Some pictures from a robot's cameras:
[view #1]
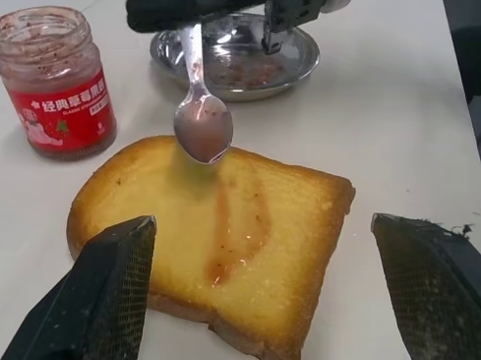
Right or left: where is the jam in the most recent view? Left
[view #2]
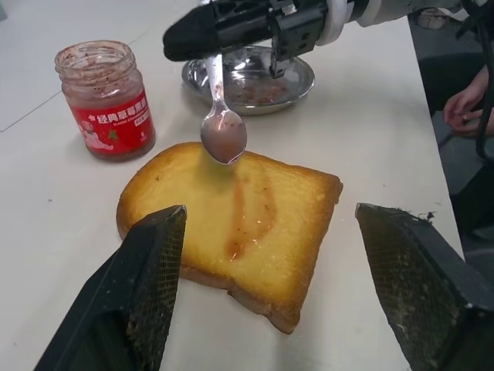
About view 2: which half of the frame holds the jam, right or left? Left
